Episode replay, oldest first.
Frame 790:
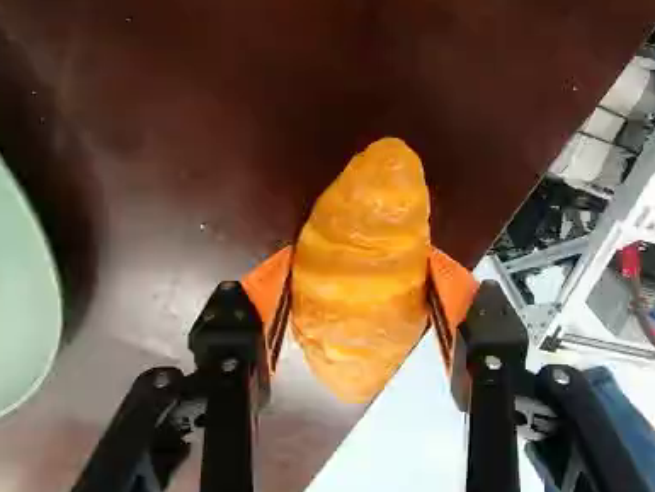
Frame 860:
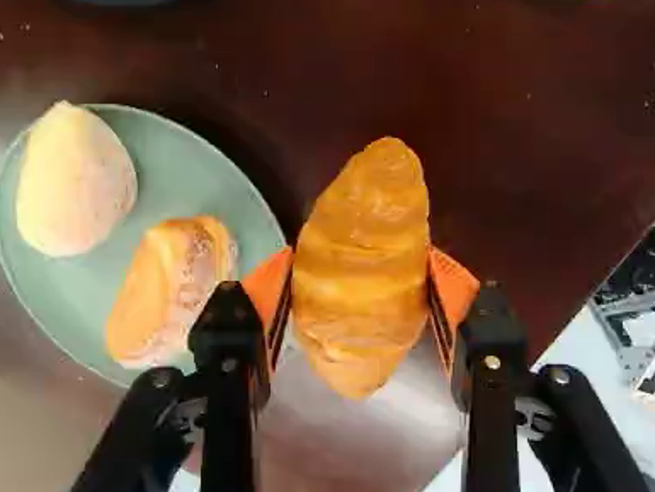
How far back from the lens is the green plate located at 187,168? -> Relative to the camera, the green plate located at 187,168 sits at a depth of 11.5 in.
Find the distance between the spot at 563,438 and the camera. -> From where the picture was taken, the spot at 563,438 is about 4.4 in away.
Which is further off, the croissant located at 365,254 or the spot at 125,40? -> Of the croissant located at 365,254 and the spot at 125,40, the more remote from the camera is the spot at 125,40.
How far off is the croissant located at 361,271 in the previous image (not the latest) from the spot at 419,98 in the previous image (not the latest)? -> The actual distance between the spot at 419,98 in the previous image (not the latest) and the croissant located at 361,271 in the previous image (not the latest) is close to 3.0 in.
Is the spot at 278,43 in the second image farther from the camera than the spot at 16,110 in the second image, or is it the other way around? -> Of the spot at 278,43 in the second image and the spot at 16,110 in the second image, the more distant from the viewpoint is the spot at 16,110 in the second image.
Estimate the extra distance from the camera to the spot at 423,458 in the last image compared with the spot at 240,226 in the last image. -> How much farther the spot at 423,458 in the last image is than the spot at 240,226 in the last image from the camera: 2.8 in.
